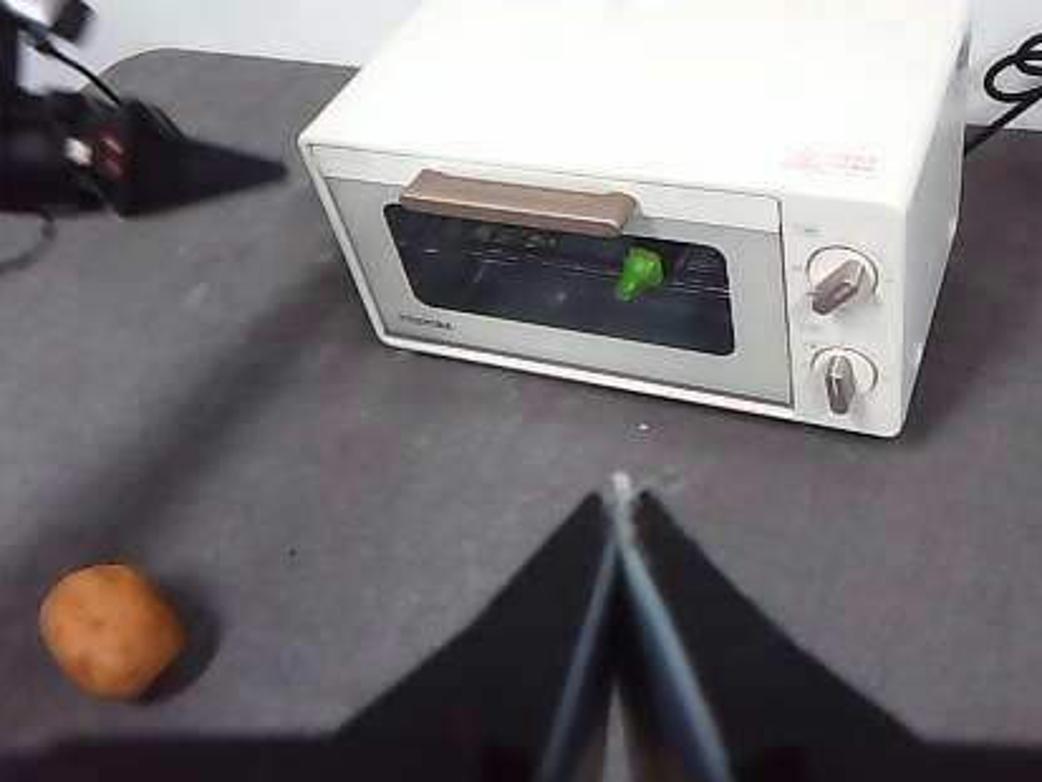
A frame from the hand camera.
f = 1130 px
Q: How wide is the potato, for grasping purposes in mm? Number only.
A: 80
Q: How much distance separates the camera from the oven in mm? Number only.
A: 600
